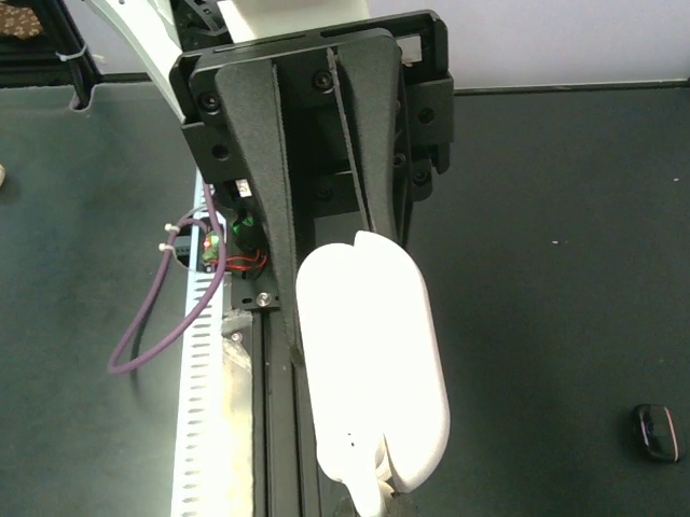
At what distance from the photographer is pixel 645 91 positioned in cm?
72.1

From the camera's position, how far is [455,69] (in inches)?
29.84

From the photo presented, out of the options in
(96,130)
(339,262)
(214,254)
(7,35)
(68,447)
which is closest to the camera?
(339,262)

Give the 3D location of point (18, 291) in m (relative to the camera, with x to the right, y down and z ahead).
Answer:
(-0.351, 0.036, 0.514)

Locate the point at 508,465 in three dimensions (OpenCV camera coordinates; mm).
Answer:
(153, 194, 426)

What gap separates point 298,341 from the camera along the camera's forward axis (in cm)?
14.1

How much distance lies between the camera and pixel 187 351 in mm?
479

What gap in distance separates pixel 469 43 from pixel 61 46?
0.581m

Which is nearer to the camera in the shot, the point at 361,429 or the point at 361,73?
the point at 361,429

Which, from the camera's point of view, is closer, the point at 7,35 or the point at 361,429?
the point at 361,429

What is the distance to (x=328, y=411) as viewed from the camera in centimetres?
11.3

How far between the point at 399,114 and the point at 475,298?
0.387 metres

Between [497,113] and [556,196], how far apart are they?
0.166 metres

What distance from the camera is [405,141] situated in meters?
0.177

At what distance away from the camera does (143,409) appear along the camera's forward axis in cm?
44.9

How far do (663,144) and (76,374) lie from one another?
2.633 feet

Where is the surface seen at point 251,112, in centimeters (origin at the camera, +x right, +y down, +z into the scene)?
(-2.9, -4.6, 14.8)

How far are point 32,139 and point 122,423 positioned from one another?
1.385 feet

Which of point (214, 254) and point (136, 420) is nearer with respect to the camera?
point (136, 420)

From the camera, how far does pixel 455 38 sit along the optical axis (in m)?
0.711

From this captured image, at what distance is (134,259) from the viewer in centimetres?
53.7

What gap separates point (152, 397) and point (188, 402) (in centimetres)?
3.5

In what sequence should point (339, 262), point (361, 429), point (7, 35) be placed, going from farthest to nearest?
point (7, 35), point (339, 262), point (361, 429)
